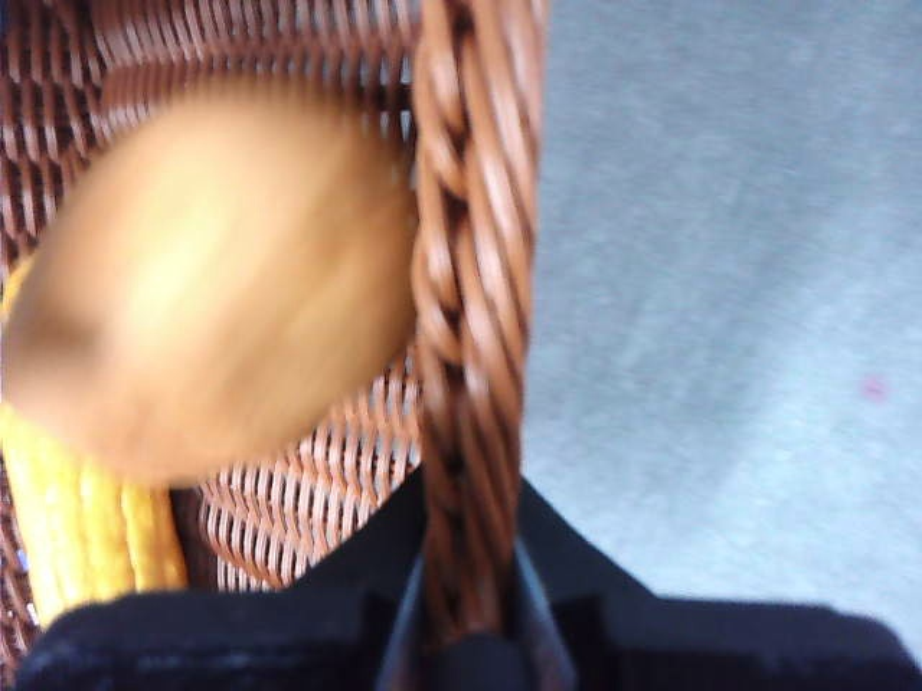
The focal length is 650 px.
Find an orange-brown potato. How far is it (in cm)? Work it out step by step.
Pixel: (216, 288)
Edge pixels: (109, 465), (343, 106)
Apparent size = √((343 − 109)² + (465 − 106)²) = 429 px
Real size ≈ 10.0 cm
Distance = focal length × real size ÷ apparent size = 650 × 10.0 ÷ 429 = 15.2 cm
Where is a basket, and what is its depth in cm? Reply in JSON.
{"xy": [442, 71], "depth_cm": 8.1}
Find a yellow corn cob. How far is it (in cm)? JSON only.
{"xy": [97, 531], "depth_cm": 19.4}
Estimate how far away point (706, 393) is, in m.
0.29
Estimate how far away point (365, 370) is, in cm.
15.7
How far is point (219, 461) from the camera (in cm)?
15.1
